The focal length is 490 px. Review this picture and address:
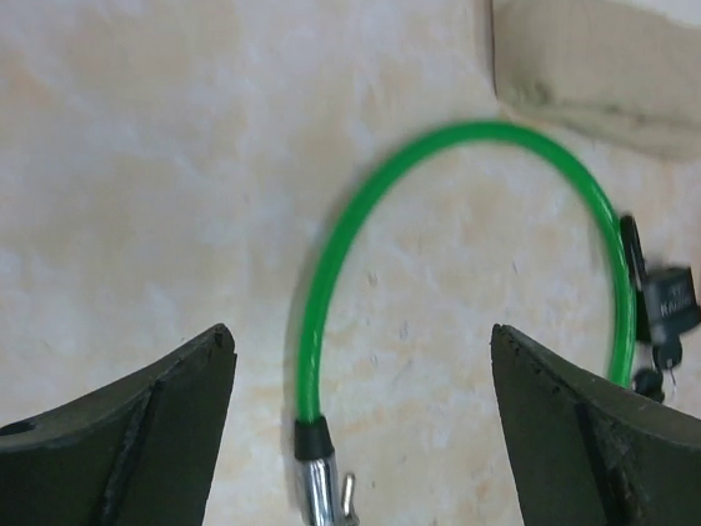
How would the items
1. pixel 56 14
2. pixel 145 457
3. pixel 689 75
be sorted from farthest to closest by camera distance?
pixel 689 75 > pixel 56 14 > pixel 145 457

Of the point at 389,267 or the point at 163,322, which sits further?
the point at 389,267

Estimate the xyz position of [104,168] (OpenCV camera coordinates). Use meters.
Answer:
(-0.110, -0.042, 0.220)

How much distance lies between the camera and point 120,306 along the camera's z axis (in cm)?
22.6

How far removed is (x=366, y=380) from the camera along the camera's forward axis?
0.280 metres

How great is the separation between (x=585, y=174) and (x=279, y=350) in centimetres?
23.4

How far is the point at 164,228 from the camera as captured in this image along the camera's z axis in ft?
0.760

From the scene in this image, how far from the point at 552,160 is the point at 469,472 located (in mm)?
213

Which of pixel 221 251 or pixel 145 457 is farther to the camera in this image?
pixel 221 251

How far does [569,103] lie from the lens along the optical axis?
28.5 centimetres

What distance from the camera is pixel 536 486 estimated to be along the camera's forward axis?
107 mm

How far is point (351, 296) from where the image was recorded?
0.895ft

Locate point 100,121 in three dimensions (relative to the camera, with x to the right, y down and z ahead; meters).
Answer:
(-0.111, -0.062, 0.218)

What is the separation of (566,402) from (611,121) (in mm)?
289

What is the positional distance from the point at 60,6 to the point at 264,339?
173 mm

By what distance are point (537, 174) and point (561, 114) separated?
40 millimetres

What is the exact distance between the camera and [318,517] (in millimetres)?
255

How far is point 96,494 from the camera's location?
0.074 m

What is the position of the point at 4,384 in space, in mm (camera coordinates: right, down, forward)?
(-148, 52, 209)

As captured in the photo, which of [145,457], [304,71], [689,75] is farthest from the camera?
[689,75]

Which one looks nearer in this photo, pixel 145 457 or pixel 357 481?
pixel 145 457

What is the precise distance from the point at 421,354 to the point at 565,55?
18.9cm

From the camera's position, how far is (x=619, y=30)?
280 mm
